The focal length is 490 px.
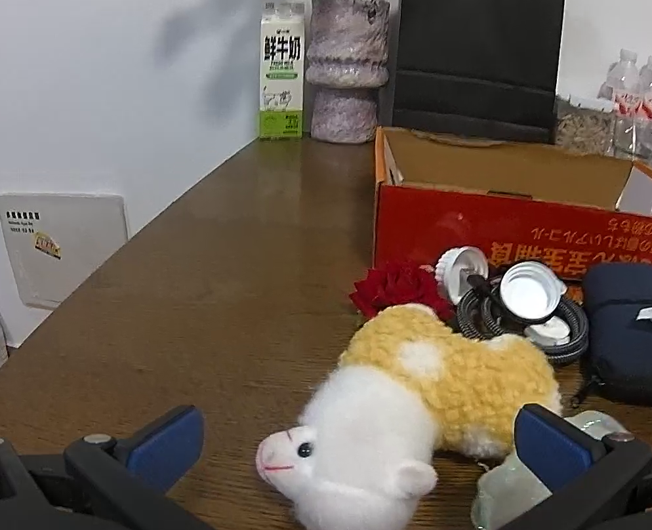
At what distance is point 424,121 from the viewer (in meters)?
0.734

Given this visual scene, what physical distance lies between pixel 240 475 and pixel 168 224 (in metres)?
0.316

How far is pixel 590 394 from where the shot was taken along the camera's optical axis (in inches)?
9.70

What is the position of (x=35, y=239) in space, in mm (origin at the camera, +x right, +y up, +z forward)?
(-746, 72, 1099)

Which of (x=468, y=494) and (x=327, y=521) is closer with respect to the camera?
(x=327, y=521)

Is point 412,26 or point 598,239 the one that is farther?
point 412,26

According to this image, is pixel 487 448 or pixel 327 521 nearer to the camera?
pixel 327 521

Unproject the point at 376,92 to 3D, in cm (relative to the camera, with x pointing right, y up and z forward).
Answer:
(7.9, 28.2, 76.2)

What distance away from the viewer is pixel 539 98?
0.681m

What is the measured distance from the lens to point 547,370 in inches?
7.77

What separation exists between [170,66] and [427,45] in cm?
49.8

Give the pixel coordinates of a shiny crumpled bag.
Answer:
(521, 479)

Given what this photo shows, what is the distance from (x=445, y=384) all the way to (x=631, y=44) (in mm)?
845

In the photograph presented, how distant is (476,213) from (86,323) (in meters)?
0.285

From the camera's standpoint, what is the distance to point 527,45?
0.651 m

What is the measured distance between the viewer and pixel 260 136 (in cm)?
79.8

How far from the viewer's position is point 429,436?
179 millimetres

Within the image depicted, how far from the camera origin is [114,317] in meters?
0.318
